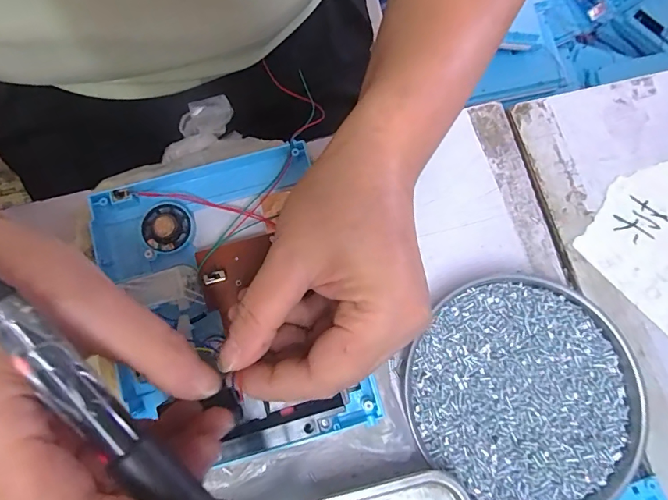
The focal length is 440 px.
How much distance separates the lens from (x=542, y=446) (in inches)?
10.90

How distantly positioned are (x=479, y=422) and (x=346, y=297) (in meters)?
0.16

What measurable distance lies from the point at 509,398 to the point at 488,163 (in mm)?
159

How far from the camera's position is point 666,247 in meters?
0.32

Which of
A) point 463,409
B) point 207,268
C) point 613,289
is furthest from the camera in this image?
point 613,289

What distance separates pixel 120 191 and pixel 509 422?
0.27 metres

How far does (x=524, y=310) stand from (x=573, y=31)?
740mm

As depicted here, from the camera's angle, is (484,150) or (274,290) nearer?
(274,290)

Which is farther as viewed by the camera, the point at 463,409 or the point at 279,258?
the point at 463,409

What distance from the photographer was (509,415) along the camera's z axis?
0.28 meters

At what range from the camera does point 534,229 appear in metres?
0.32

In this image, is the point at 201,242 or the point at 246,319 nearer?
the point at 246,319

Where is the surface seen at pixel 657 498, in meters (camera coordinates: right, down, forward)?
(0.184, 0.142, 0.279)

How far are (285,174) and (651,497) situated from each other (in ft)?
0.93

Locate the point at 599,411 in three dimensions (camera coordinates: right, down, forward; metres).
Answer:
(0.156, 0.095, 0.284)

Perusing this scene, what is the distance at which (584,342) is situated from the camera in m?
0.29

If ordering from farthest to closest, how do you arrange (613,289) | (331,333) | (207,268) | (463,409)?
(613,289) → (463,409) → (207,268) → (331,333)

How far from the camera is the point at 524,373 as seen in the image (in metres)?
0.29

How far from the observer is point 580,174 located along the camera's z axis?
32.4 centimetres

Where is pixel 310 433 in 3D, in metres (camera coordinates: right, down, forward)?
(-0.012, 0.091, 0.225)

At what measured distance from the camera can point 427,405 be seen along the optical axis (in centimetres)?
27.7

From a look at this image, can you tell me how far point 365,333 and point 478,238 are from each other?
6.92 inches

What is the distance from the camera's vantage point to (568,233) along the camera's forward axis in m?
0.32
